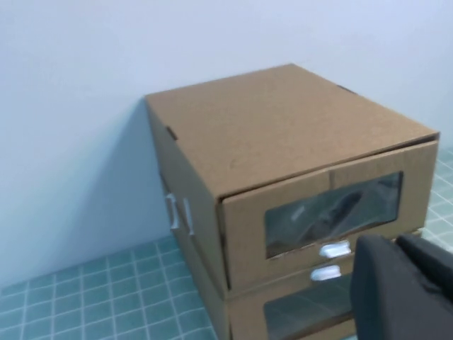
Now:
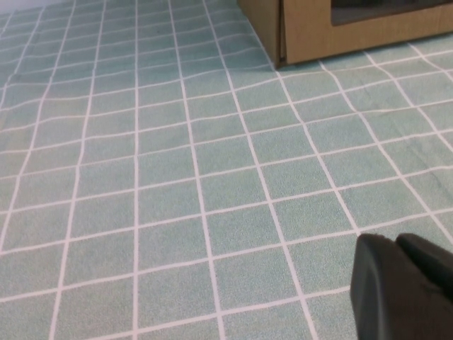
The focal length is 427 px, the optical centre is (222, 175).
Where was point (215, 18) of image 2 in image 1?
[177, 304]
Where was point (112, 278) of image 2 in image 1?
out of view
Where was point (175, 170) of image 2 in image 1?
out of view
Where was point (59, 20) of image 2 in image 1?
[43, 305]
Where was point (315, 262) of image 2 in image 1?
out of view
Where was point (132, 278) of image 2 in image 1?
out of view
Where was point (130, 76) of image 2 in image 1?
out of view
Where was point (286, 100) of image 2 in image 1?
out of view
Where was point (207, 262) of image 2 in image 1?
out of view
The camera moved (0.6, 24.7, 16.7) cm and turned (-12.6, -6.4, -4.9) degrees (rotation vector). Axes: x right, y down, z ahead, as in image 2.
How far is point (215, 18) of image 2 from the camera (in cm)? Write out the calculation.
In image 1: (177, 304)
Lens distortion: small
Corrected for the turn = (177, 304) rotated by (12.6, 6.4, 4.9) degrees = (219, 204)
Disparity in y = 204 - 18 = 186 px
Pixels from centre = 204 - 175 = 29 px
Depth = (focal length * move down - pixels from centre * move ahead) / disparity = (427 * 24.7 - 29 * 16.7) / 186 = (10546.9 - 484.3) / 186 = 10062.6 / 186 = 54.1 cm
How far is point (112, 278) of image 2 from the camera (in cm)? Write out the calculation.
In image 1: out of view, so can't triangulate
Depth by eye ~ 26.9 cm
